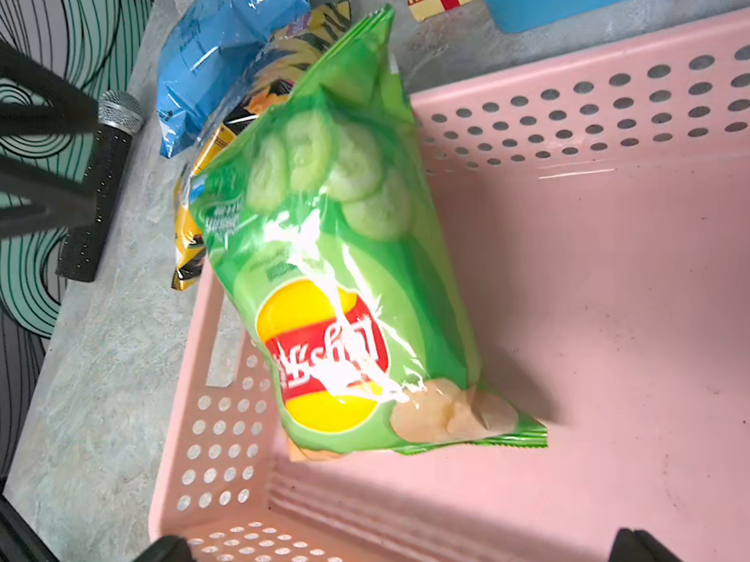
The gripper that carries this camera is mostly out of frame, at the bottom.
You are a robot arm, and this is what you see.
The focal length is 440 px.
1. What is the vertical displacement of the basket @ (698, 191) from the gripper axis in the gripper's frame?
0.038 m up
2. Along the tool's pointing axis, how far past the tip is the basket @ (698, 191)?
0.157 m
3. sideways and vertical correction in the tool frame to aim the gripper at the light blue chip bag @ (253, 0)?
0.121 m to the left, 0.136 m up
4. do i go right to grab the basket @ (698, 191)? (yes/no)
Yes
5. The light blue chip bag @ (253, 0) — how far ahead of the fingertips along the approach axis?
0.372 m
